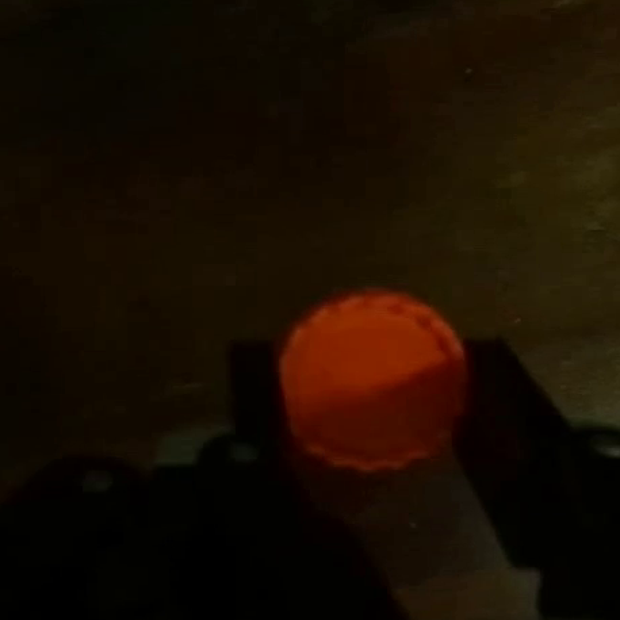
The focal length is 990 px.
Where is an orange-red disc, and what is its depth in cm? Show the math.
Position in the image: (370, 364)
Edges: (372, 291), (372, 470)
Apparent size = 470 − 291 = 179 px
Real size ≈ 3.0 cm
Depth = focal length × real size ÷ apparent size = 990 × 3.0 ÷ 179 = 16.6 cm
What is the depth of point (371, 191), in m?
0.344
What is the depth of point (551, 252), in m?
0.341
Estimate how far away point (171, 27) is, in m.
0.351
